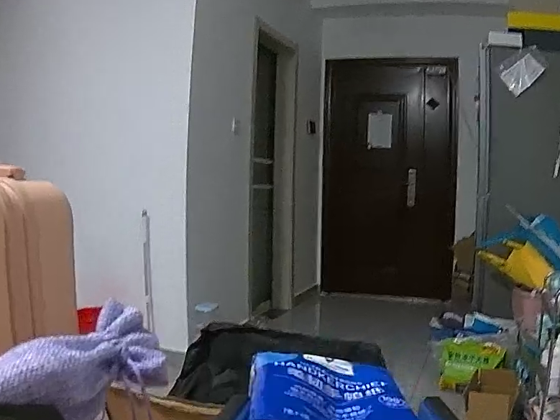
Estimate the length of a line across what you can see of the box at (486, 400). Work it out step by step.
Real size ≈ 19.2 cm
Edges: (464, 400), (515, 400)
Apparent size = 515 - 464 = 51 px
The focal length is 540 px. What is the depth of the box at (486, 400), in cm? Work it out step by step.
Distance = focal length × real size / apparent size = 540 × 19.2 / 51 = 203.3 cm
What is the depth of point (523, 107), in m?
2.624
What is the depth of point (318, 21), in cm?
445.8
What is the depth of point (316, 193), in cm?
474.6
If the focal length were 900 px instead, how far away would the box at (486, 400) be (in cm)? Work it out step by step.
Distance = focal length × real size / apparent size = 900 × 19.2 / 51 = 338.8 cm
